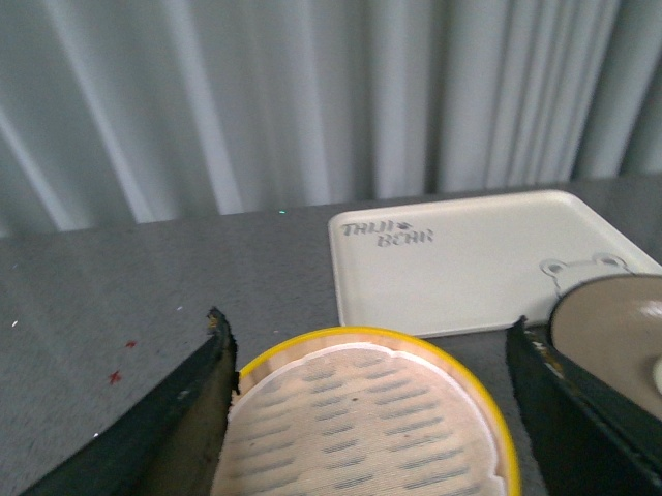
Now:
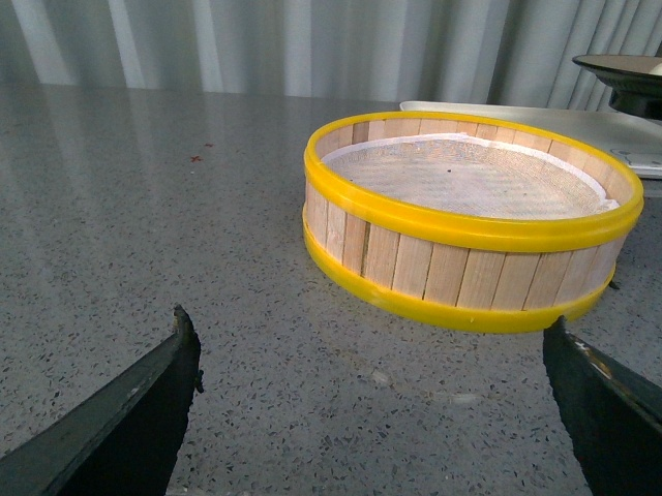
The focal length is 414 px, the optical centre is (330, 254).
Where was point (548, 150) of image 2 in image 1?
[450, 372]
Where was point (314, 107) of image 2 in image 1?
[247, 233]
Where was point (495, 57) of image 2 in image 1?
[424, 146]
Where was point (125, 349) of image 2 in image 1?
out of view
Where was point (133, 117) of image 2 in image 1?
[60, 293]
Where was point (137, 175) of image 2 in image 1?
[51, 426]
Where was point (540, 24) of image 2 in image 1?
[461, 115]
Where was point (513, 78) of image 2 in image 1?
[446, 162]
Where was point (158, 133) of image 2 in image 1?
[82, 327]
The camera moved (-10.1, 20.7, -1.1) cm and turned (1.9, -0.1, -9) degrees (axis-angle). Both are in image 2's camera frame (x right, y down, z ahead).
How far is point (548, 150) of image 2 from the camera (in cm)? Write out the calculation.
Match in image 1: (450, 372)
Lens distortion: small
Without the rotation = (450, 372) rotated by (-1.9, 0.1, 9) degrees = (431, 405)
Parallax in y = 405 - 150 = 255 px
Pixels from centre = 405 - 254 = 151 px
Depth = (focal length * move down - pixels from centre * move ahead) / parallax = (414 * 20.7 - 151 * (-1.1)) / 255 = (8569.8 - (-166.1)) / 255 = 8735.9 / 255 = 34.3 cm
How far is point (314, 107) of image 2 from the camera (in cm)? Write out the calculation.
Match in image 1: (247, 233)
Lens distortion: small
Without the rotation = (247, 233) rotated by (-1.9, 0.1, 9) degrees = (251, 234)
Parallax in y = 234 - 107 = 127 px
Pixels from centre = 234 - 254 = -20 px
Depth = (focal length * move down - pixels from centre * move ahead) / parallax = (414 * 20.7 - (-20) * (-1.1)) / 127 = (8569.8 - 22) / 127 = 8547.8 / 127 = 67.3 cm
